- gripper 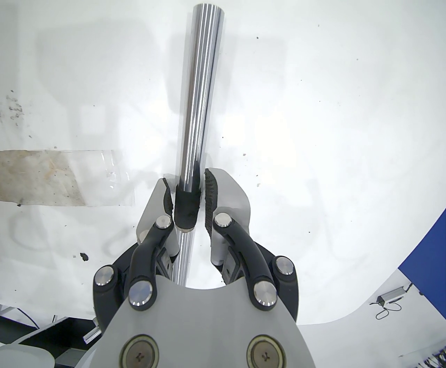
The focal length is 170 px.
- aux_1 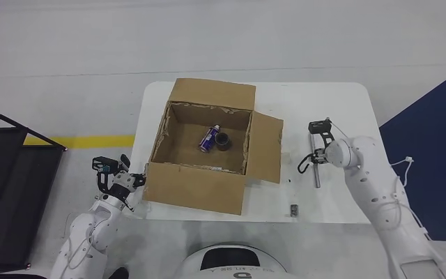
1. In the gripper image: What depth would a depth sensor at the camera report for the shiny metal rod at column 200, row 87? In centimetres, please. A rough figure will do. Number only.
9
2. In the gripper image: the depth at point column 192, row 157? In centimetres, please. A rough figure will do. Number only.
11
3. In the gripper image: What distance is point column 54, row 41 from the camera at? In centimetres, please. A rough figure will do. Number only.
8
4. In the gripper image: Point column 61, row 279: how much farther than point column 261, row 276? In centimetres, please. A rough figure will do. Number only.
11
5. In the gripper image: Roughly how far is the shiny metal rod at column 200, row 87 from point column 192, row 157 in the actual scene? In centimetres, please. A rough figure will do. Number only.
4
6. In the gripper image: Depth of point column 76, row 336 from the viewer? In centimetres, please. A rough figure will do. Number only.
50
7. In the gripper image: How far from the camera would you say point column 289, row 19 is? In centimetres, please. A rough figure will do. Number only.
8
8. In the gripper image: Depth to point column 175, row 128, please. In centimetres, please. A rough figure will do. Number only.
11
